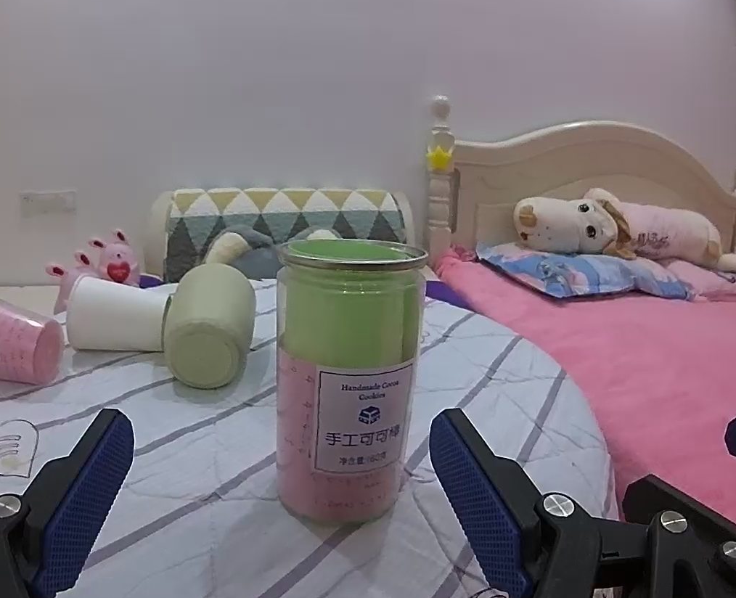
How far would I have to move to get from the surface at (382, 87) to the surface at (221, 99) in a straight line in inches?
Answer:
19.3
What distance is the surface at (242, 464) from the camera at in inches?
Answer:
9.3
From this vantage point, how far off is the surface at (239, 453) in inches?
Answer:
9.7
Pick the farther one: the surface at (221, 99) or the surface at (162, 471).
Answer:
surface at (221, 99)
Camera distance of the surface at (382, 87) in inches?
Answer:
49.4
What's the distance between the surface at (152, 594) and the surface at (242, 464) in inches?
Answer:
4.0
